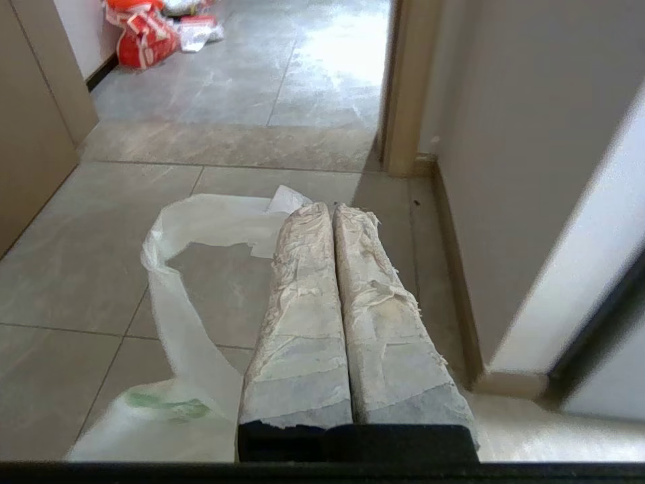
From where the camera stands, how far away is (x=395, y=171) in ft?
4.154

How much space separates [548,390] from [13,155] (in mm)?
1289

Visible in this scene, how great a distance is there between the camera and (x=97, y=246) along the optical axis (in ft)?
3.460

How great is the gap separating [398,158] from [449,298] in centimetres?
45.2

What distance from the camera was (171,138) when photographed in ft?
4.659

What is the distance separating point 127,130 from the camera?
1.455 m

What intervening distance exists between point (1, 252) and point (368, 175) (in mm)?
985

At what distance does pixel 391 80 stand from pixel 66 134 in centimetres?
95.0

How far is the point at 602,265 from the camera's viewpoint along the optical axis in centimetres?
58.4

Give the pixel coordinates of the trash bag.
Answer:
(177, 311)

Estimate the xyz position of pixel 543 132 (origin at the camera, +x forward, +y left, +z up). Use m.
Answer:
(0.610, -0.297, 0.148)

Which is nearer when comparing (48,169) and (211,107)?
(48,169)

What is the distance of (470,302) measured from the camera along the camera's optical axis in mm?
879

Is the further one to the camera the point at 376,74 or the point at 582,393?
the point at 376,74

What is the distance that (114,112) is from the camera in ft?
5.055

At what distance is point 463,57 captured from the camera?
0.979 metres

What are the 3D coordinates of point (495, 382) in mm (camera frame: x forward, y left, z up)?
(782, -300, -247)

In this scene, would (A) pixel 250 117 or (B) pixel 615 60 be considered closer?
(B) pixel 615 60
